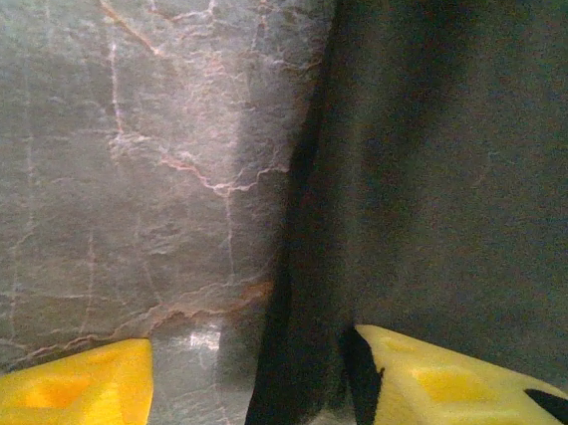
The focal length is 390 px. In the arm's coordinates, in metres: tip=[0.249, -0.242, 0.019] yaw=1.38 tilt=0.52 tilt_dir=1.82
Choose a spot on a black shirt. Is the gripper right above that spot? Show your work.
Black shirt: pixel (428, 162)
Going straight down, the gripper lands at: (231, 327)
Error right in the image ≈ 0.059 m
Error up in the image ≈ 0.040 m
Image right, in the arm's axes = (cos(yaw), sin(yaw)) = (cos(1.38), sin(1.38)) = (0.190, 0.982)
Image up, in the arm's axes = (-sin(yaw), cos(yaw)) = (-0.982, 0.190)
Move = error right × image right + error up × image up = 0.059 × (0.190, 0.982) + 0.040 × (-0.982, 0.190) = (-0.028, 0.066) m
Goal = tip + move = (0.249, -0.242) + (-0.028, 0.066) = (0.221, -0.176) m
Distance to move = √((-0.028)² + 0.066²) = 0.072 m
Lined up (within 0.02 m)? 0.072 ≥ 0.02, so no
